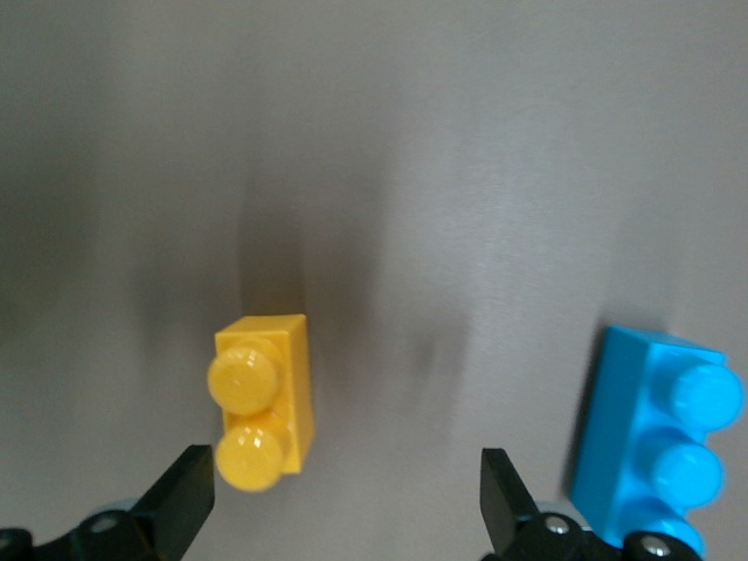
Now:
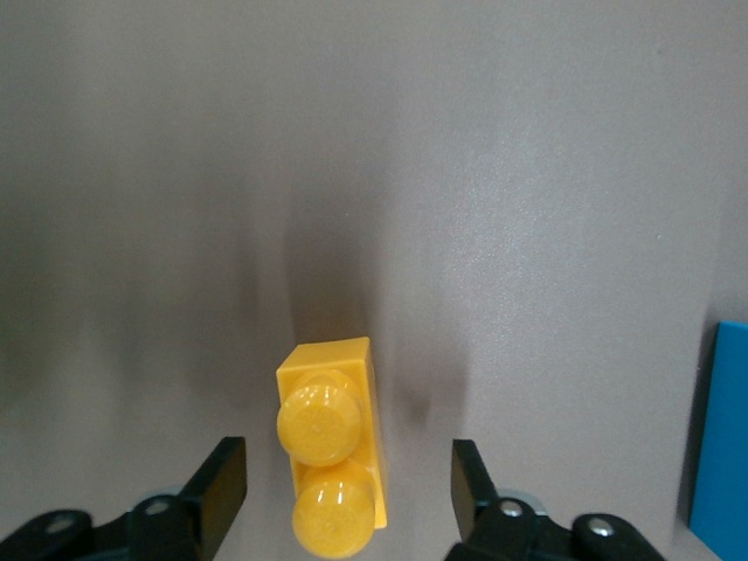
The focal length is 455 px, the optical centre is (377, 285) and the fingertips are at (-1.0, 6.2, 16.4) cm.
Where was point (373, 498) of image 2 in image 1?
[285, 446]
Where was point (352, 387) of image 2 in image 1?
[276, 352]
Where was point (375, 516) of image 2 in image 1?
[286, 461]
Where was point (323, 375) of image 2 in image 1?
[252, 341]
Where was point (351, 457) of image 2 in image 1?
[271, 411]
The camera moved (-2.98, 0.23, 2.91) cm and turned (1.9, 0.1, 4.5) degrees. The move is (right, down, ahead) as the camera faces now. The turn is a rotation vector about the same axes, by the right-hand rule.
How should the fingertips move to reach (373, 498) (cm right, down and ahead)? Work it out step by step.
Same point in image 1: (285, 446)
Lens distortion: small
Without the rotation = (285, 446) rotated by (-1.9, -0.1, -4.5) degrees = (297, 470)
Parallax in x = 297 - 373 = -76 px
Pixels from centre = 297 - 377 = -80 px
Depth = (focal length · move right - pixels from centre · move ahead) / parallax = (455 · (-2.98) - (-80) · 2.91) / (-76) = (-1355.9 - (-232.8)) / (-76) = -1123.1 / (-76) = 14.8 cm
Right of the camera = (x - centre x) · depth / focal length = (373 - 377) · 14.8 / 455 = -0.1 cm
Down from the camera = (y - centre y) · depth / focal length = (498 - 285) · 14.8 / 455 = 6.9 cm
From the fingertips = (right, down, depth) - fingertips = (-0.1, 6.9, 14.8) - (-1.0, 6.2, 16.4) = (0.9, 0.7, -1.6) cm
Between the fingers? yes
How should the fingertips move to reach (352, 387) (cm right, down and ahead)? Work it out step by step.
Same point in image 1: (276, 352)
Lens distortion: small
Without the rotation = (276, 352) rotated by (-1.9, -0.1, -4.5) degrees = (281, 375)
Parallax in x = 281 - 352 = -71 px
Pixels from centre = 281 - 377 = -96 px
Depth = (focal length · move right - pixels from centre · move ahead) / parallax = (455 · (-2.98) - (-96) · 2.91) / (-71) = (-1355.9 - (-279.36)) / (-71) = -1076.54 / (-71) = 15.2 cm
Right of the camera = (x - centre x) · depth / focal length = (352 - 377) · 15.2 / 455 = -0.8 cm
Down from the camera = (y - centre y) · depth / focal length = (387 - 285) · 15.2 / 455 = 3.4 cm
From the fingertips = (right, down, depth) - fingertips = (-0.8, 3.4, 15.2) - (-1.0, 6.2, 16.4) = (0.2, -2.8, -1.2) cm
Between the fingers? no
